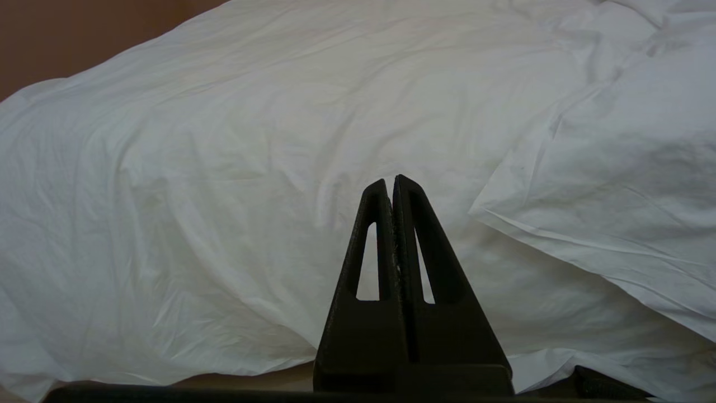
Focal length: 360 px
| depth offset pixel (177, 20) relative to pixel (398, 104) | 1865 mm |
| the duvet located at (224, 168) distance from viewpoint | 472 mm |
| viewer distance to pixel (311, 87) | 513 mm |
| pixel (475, 83) range from camera | 471 mm |
| pixel (662, 90) depth from viewpoint | 411 mm |
| depth reading for pixel (665, 257) | 411 mm |
| pixel (30, 168) distance from viewpoint | 536 mm |
| dist the duvet located at (224, 168) to pixel (475, 83) | 344 mm |
